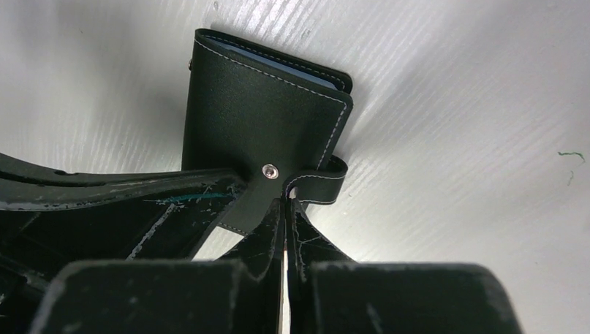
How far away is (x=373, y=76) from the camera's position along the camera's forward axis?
13.8 centimetres

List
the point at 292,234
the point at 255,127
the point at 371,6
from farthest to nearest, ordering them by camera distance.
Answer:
the point at 255,127
the point at 371,6
the point at 292,234

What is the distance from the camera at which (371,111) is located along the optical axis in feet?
0.479

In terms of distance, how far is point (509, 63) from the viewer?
122mm

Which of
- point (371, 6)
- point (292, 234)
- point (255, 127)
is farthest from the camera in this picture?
point (255, 127)

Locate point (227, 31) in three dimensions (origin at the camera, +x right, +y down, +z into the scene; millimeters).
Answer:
(-31, -62, 144)

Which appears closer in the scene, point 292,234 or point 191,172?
point 292,234

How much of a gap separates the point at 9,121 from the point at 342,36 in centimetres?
23.4

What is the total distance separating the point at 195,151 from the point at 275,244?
95 mm

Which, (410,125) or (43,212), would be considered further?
(410,125)

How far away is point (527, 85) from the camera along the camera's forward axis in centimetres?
12.5

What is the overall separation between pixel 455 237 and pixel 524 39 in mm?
99

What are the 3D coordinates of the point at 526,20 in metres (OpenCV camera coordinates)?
(0.083, -0.053, 0.114)

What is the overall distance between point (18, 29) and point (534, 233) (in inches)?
11.56

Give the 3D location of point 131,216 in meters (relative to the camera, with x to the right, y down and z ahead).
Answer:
(-0.070, 0.021, 0.133)

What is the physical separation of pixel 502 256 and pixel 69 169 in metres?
0.282

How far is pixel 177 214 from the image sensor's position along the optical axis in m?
0.146

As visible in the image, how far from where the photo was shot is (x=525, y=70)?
0.401 feet

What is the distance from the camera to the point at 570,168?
0.446ft

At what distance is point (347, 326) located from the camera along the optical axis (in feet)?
0.099

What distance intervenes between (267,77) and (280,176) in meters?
0.049

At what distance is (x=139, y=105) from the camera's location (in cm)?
17.9

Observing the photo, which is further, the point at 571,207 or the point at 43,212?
the point at 571,207
